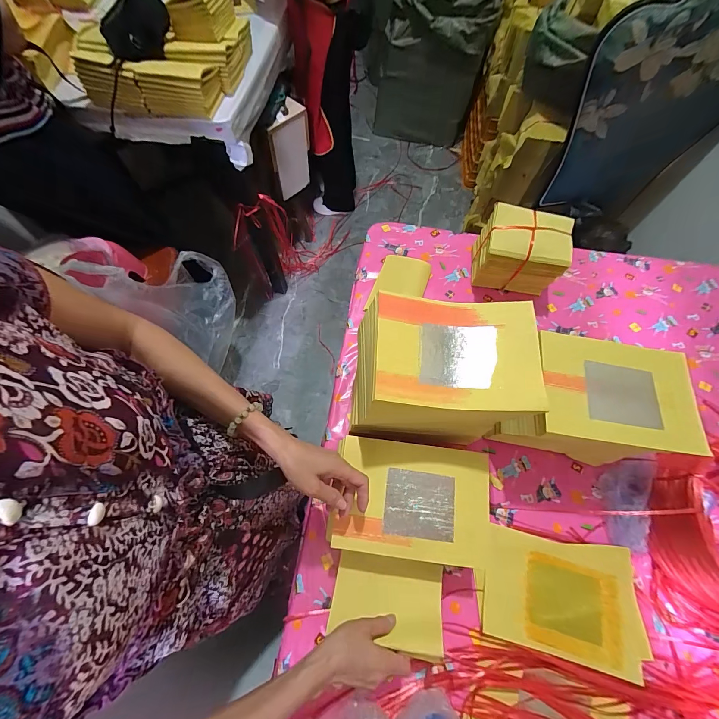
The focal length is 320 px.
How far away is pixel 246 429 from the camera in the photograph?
397 mm

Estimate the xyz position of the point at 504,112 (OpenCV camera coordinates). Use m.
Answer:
(0.613, -1.046, 1.374)

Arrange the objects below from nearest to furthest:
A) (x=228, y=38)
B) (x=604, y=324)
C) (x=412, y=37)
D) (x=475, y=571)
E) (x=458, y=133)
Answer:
(x=475, y=571) < (x=604, y=324) < (x=228, y=38) < (x=412, y=37) < (x=458, y=133)

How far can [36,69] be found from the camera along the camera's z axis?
2.792 feet

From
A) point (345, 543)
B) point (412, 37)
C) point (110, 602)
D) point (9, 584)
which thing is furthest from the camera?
point (412, 37)

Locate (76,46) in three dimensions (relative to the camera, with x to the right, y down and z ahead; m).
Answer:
(-0.805, -0.892, 0.923)

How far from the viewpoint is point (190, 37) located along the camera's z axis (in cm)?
83.8

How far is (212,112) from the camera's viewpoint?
2.738ft

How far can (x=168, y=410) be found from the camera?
300 mm

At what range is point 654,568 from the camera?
55.1 centimetres

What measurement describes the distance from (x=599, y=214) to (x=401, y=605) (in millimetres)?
1288

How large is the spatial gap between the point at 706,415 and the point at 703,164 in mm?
898

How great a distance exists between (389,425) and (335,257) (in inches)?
52.52

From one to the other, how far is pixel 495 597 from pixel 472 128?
205.2 centimetres

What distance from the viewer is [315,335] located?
5.004 ft

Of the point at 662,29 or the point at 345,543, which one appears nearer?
the point at 345,543

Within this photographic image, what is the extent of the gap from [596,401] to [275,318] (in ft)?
4.409

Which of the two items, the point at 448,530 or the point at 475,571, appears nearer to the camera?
the point at 448,530

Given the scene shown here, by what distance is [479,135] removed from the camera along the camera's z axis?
5.370ft

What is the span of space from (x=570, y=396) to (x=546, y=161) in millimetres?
1176

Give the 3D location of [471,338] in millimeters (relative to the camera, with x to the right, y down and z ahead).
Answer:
(160, -30, 462)

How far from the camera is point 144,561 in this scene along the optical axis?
234 millimetres
